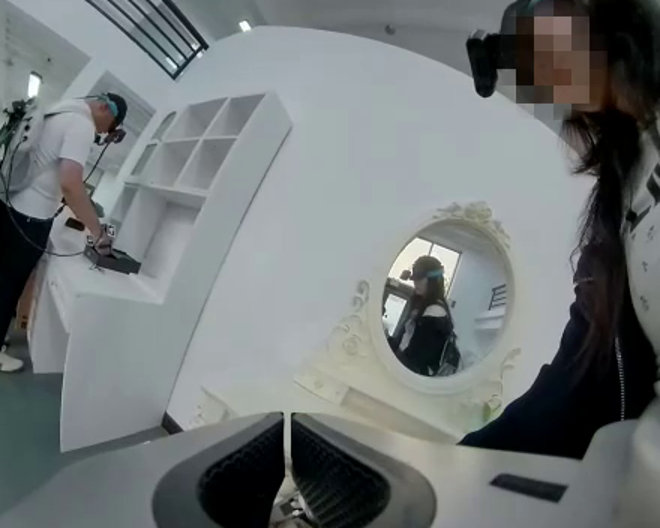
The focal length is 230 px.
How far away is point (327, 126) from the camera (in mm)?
1120

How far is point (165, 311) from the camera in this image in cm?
79.6

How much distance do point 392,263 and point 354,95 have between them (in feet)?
3.260

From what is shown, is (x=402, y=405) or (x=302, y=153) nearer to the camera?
(x=402, y=405)

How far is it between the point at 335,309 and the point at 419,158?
0.736 metres

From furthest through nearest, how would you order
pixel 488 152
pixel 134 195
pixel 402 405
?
pixel 134 195, pixel 488 152, pixel 402 405

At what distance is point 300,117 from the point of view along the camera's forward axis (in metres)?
1.195

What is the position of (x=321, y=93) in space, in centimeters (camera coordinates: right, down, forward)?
(-2.1, -101.0, 121.7)

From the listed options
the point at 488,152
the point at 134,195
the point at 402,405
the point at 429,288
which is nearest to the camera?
the point at 402,405

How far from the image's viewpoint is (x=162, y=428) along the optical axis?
83.0 centimetres

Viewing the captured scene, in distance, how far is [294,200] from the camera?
1.031 metres

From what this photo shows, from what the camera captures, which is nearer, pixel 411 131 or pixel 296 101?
pixel 411 131

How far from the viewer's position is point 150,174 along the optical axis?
42.29 inches

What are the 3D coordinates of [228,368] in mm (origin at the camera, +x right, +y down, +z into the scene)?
(-439, 452, 856)

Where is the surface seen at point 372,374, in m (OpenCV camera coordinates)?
(0.153, 0.368, 0.710)

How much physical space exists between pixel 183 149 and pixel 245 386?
1.332 metres

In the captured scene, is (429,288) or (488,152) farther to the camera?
(488,152)

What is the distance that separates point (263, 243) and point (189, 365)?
71.3 cm

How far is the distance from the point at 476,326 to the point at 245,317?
35.48 inches

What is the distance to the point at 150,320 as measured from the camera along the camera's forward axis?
735 millimetres

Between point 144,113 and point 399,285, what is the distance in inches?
126.28

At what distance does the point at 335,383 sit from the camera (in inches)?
24.37

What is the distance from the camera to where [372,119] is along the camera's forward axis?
106.5 cm
